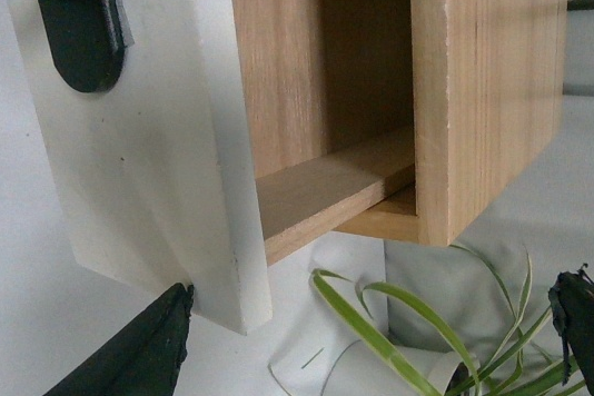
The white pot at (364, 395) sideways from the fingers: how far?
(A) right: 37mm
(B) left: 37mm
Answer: A
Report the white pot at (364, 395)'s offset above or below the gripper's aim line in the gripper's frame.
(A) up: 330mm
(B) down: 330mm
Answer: B
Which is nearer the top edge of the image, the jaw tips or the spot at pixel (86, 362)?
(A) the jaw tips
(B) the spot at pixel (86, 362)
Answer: A
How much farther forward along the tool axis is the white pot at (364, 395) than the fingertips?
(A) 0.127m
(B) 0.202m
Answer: B
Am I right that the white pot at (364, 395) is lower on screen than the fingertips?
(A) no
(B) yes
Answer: B
